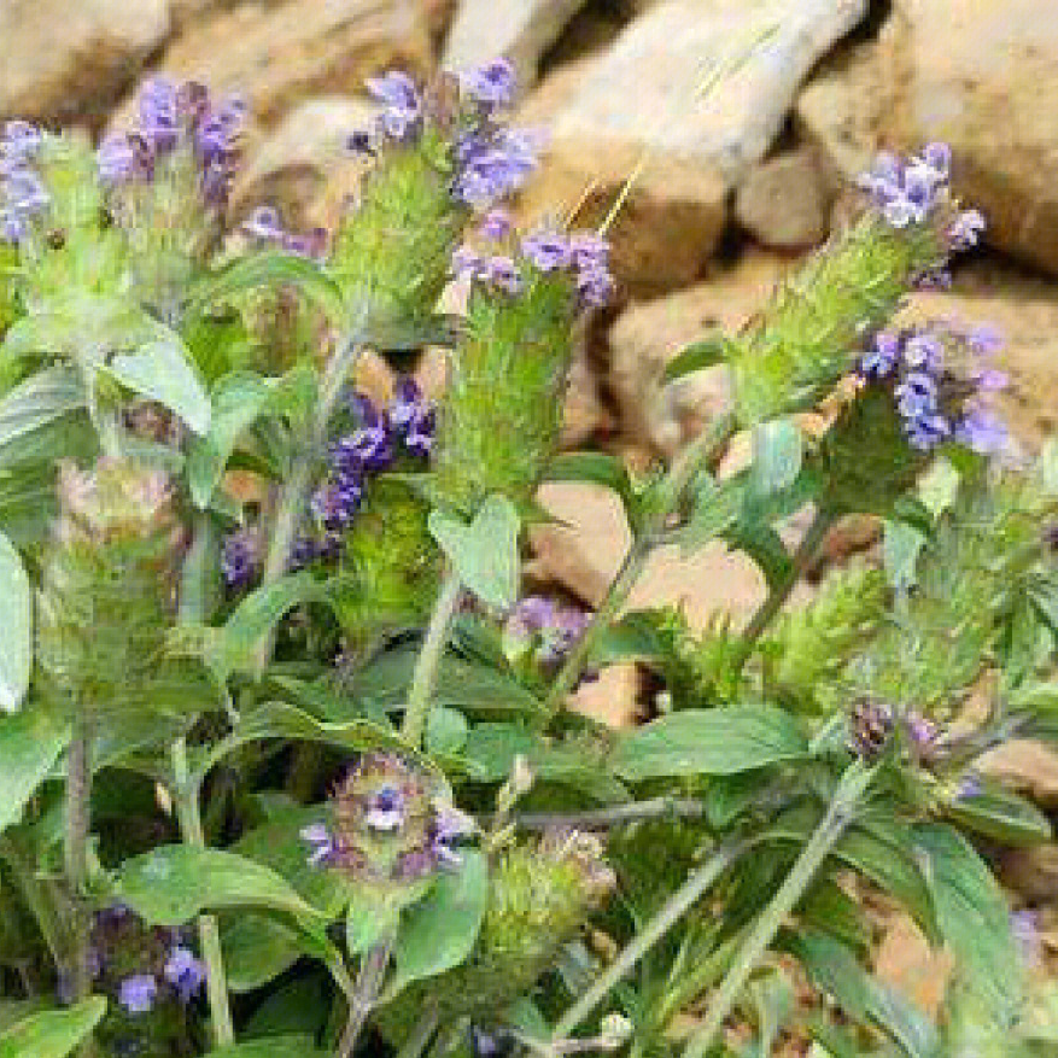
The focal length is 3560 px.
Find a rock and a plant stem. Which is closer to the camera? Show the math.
Rock: pixel (660, 578), depth: about 93.1 cm
Plant stem: pixel (79, 947), depth: about 60.1 cm
Comparison: 60.1 < 93.1
Answer: plant stem
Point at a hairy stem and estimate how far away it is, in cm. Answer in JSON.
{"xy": [759, 945], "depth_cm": 63.6}
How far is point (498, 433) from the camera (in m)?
0.605
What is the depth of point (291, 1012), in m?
0.648
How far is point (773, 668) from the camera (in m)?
0.680
